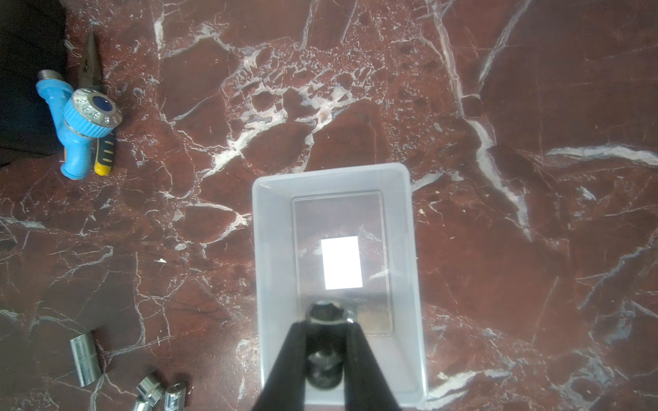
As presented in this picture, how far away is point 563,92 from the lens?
208mm

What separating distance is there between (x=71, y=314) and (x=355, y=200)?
34.6cm

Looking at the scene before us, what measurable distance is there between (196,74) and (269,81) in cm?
8.8

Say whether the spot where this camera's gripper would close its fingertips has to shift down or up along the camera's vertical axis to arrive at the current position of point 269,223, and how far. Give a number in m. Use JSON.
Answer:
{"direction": "up", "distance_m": 0.035}

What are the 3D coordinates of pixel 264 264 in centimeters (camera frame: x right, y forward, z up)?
(-4.3, 16.9, -4.2)

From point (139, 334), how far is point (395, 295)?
0.276 metres

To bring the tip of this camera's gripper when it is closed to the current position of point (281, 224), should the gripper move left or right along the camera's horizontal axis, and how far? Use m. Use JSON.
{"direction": "left", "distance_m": 0.039}

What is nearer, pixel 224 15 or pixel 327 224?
pixel 327 224

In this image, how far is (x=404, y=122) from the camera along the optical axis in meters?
0.226

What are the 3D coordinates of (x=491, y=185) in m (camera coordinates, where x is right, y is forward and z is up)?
(0.154, 0.212, 0.015)

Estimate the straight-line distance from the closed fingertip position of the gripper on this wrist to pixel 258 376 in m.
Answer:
0.189

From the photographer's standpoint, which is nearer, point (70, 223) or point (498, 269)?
point (498, 269)

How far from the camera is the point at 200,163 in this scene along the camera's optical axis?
254 mm

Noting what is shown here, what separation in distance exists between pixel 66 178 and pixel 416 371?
0.411 m

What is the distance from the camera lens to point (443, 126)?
22.1cm

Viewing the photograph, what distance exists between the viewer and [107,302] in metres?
0.261

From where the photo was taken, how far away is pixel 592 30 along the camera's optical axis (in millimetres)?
208

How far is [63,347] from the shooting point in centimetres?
26.5

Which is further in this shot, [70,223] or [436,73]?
[70,223]

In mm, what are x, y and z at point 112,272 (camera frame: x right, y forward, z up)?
(-238, 262, -74)

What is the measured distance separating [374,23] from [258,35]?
124 millimetres

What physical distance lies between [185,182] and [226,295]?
0.400 feet

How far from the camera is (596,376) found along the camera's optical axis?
19.3 centimetres

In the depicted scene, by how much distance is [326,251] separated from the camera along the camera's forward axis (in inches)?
8.98

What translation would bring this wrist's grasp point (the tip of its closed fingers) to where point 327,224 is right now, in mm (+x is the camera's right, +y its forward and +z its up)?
(4, 134, 31)
